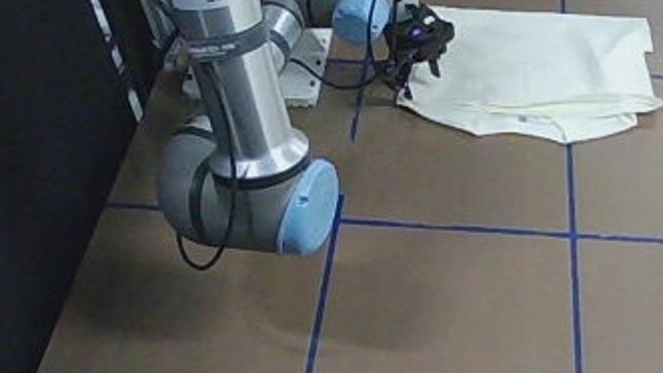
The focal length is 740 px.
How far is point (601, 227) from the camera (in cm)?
124.7
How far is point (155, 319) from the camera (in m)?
1.14
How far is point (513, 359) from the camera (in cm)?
110.1
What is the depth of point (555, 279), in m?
1.18
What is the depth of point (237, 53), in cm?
74.1
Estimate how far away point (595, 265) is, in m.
1.20
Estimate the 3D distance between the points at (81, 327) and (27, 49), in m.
0.41
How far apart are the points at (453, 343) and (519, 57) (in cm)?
64.7
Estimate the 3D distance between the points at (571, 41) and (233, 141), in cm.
90.9
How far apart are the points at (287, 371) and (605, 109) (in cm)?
76.0
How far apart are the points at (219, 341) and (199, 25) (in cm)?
54.3
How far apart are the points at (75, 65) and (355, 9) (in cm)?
49.3
